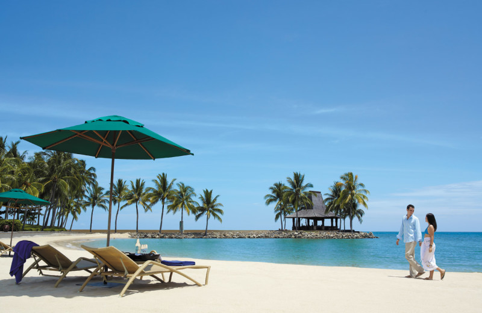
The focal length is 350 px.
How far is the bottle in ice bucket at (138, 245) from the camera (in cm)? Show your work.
Edge pixels: (137, 238), (137, 253)
Physical size ≈ 22.7 cm
Size in pixels = 253 − 238 = 15 px
Depth = focal length × physical size / size in pixels = 350 × 22.7 / 15 = 529.7 cm
